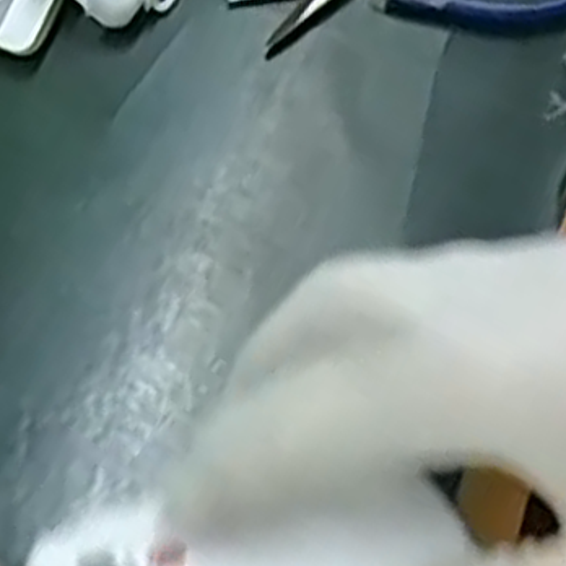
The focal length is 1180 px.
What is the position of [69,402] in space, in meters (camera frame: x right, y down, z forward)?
(-0.062, 0.035, 0.341)

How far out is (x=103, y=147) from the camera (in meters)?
0.367

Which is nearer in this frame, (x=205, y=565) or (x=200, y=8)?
(x=205, y=565)

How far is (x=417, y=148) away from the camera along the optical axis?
0.365 metres

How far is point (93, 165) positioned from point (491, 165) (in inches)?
4.85

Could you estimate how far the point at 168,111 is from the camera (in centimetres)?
37.2

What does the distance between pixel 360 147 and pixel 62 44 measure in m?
0.104

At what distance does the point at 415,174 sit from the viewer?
1.189 feet

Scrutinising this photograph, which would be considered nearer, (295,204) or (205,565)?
(205,565)

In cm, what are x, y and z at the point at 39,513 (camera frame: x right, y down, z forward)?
(-6.7, 6.4, 32.8)

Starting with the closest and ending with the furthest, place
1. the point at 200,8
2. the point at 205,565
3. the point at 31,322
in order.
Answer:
the point at 205,565 → the point at 31,322 → the point at 200,8

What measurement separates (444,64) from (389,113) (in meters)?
0.025

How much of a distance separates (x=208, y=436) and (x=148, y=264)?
0.392 feet

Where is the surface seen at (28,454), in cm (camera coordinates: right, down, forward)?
(-7.2, 4.9, 33.5)

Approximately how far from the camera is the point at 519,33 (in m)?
0.382

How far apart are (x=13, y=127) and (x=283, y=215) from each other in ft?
0.299

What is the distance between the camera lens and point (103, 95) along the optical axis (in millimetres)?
374

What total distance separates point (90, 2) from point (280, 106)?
0.069m

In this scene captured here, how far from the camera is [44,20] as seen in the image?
36.8 centimetres

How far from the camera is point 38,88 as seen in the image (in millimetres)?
373

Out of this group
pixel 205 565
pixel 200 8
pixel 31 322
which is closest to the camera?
pixel 205 565

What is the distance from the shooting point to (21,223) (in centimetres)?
35.8

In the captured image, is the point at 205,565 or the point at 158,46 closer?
the point at 205,565
